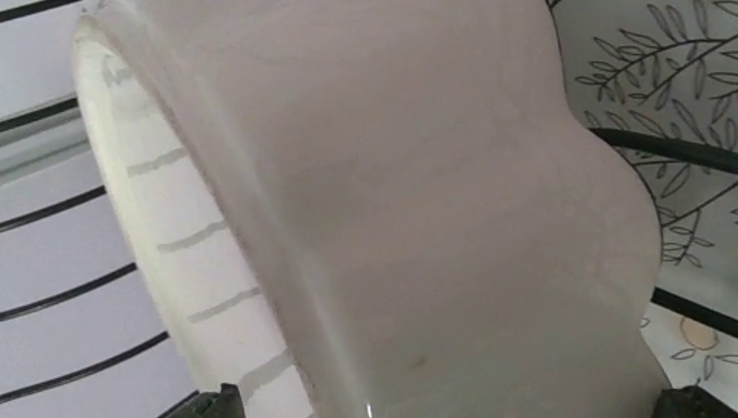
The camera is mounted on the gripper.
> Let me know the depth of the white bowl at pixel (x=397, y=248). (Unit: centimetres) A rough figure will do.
The camera is 7 cm from the white bowl at pixel (x=397, y=248).
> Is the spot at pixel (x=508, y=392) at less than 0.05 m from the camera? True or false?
False
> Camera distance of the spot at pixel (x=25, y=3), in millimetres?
The depth is 387 mm.
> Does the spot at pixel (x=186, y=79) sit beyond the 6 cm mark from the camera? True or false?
True
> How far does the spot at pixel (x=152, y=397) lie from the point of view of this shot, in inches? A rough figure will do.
It's about 17 in away.
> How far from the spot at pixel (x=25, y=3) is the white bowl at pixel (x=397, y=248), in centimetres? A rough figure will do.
The distance is about 39 cm.
